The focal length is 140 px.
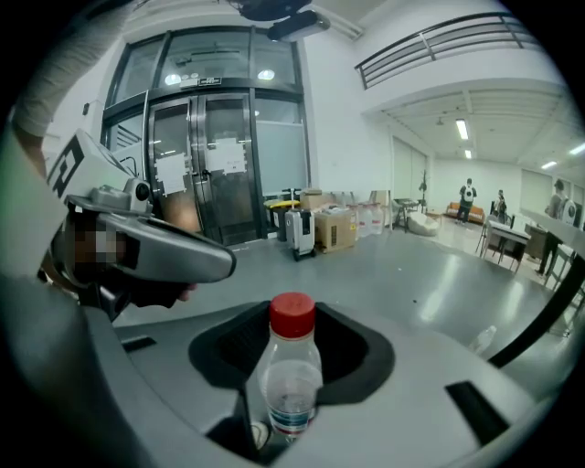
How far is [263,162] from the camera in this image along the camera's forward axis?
2064 millimetres

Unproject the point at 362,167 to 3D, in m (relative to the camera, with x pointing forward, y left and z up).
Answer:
(2.502, -1.380, 1.379)

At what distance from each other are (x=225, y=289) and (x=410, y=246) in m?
2.397

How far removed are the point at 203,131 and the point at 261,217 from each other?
5.390 feet

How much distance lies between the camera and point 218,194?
188.5 centimetres

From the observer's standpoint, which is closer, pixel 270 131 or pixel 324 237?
pixel 324 237

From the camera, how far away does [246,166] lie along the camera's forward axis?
194.3 cm

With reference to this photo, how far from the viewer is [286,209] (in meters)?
2.012

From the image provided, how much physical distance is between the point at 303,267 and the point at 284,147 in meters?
1.994

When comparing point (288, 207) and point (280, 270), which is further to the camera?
point (288, 207)

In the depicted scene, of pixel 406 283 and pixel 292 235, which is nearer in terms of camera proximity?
pixel 406 283

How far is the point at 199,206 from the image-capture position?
5.909 ft

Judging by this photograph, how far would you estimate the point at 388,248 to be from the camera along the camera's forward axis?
167.2 centimetres

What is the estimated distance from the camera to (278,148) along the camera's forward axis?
2090 millimetres

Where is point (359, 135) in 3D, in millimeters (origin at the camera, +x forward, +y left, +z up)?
(2272, -1298, 2000)

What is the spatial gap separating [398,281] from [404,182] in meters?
4.246

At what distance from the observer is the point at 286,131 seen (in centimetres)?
204.9

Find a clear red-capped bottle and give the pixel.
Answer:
(290, 369)
